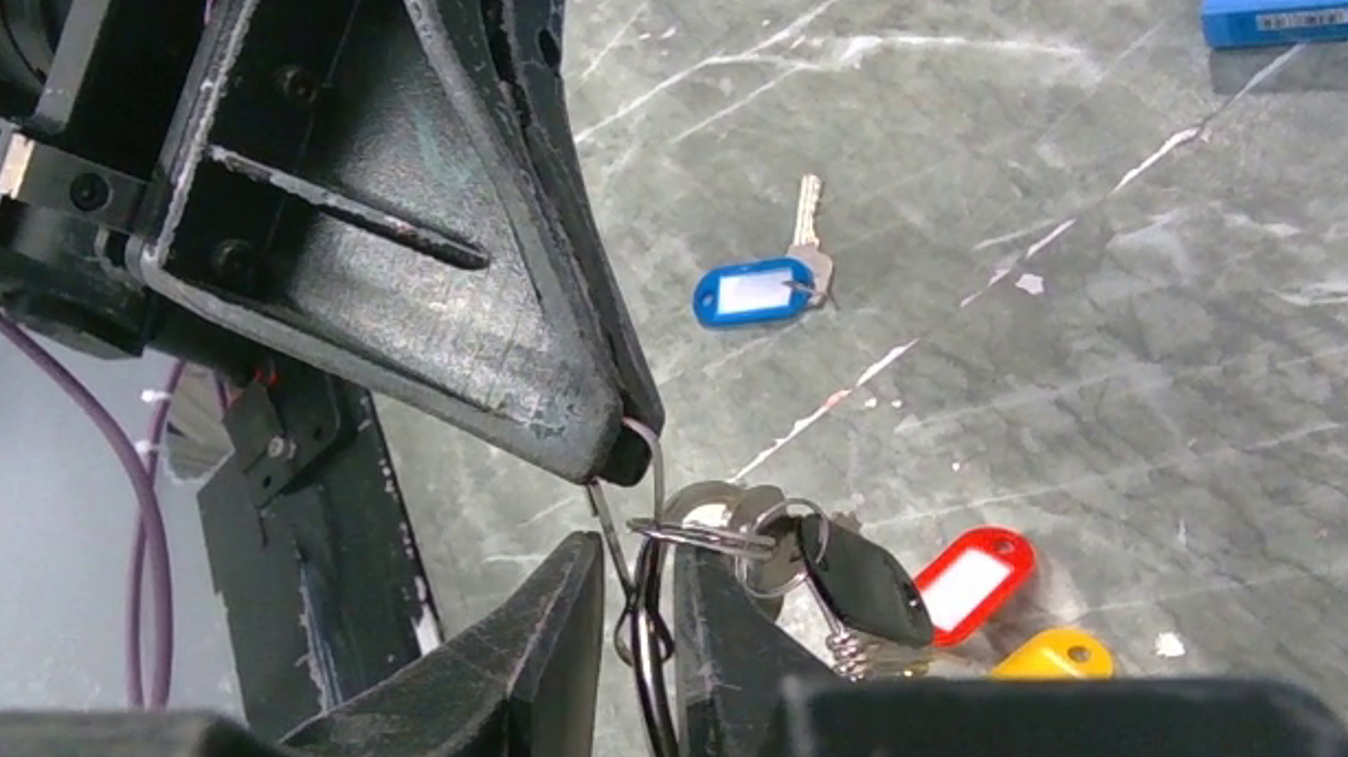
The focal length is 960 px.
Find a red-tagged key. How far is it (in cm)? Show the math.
Pixel: (978, 571)
Endpoints: (942, 555), (997, 609)
Apparent span = sqrt((997 - 942)^2 + (609 - 555)^2) = 77 px
Actual span: about 2.0 cm
Distance = focal length * actual span / apparent span = 960 * 2.0 / 77 = 24.9 cm
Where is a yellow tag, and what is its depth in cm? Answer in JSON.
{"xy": [1063, 643], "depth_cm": 24.9}
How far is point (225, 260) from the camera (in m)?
0.152
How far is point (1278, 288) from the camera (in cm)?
25.1
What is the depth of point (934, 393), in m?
0.296
